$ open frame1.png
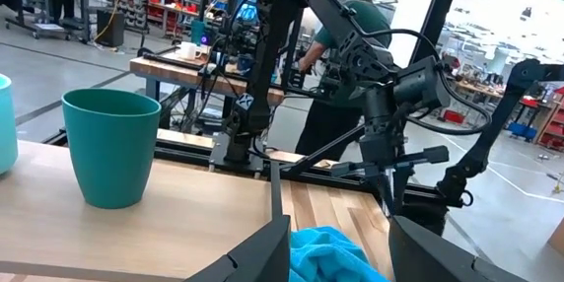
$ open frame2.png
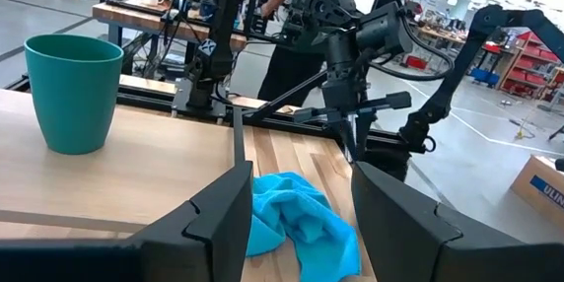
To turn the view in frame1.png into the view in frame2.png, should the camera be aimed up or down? Down
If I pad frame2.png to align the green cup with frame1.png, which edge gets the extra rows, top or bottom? Top
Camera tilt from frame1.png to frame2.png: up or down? Down
